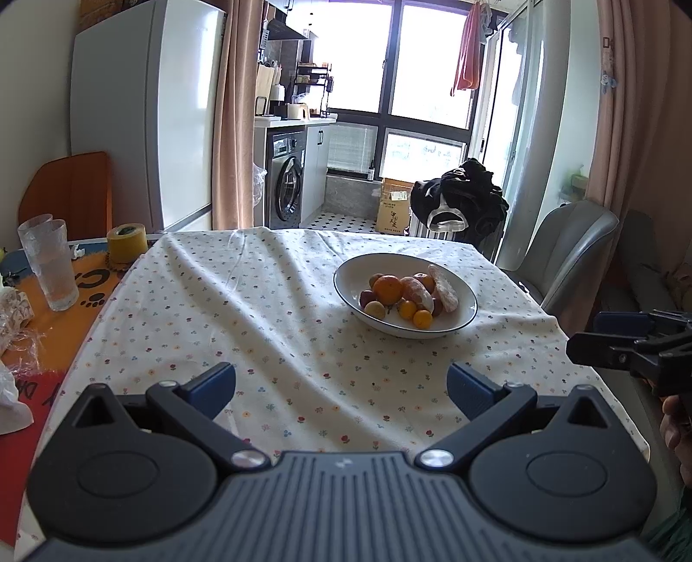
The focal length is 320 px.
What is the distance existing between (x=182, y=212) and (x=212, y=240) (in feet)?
2.052

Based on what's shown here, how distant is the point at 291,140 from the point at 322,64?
125.7 cm

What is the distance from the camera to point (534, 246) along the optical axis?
4.177ft

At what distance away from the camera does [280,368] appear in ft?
1.105

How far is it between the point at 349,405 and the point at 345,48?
125.39 inches

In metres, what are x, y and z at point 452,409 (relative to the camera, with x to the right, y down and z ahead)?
(0.118, 0.131, 0.315)

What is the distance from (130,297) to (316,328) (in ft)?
0.930

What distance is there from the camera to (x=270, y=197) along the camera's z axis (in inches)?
71.66

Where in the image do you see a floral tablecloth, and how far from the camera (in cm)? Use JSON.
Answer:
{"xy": [268, 329], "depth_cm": 39.1}

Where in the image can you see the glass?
(50, 264)

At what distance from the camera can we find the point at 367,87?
2580 millimetres

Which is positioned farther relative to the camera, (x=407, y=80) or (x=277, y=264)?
(x=407, y=80)

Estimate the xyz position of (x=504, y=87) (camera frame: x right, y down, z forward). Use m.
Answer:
(1.140, -1.413, 1.730)

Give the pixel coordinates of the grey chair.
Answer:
(571, 246)

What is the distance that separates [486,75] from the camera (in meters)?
1.884

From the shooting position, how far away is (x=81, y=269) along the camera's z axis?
46.1 cm

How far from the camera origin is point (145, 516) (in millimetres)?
37

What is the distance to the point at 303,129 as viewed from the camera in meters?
2.071

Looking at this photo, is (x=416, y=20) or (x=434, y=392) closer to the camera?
(x=434, y=392)

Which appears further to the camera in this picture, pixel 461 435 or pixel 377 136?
pixel 377 136
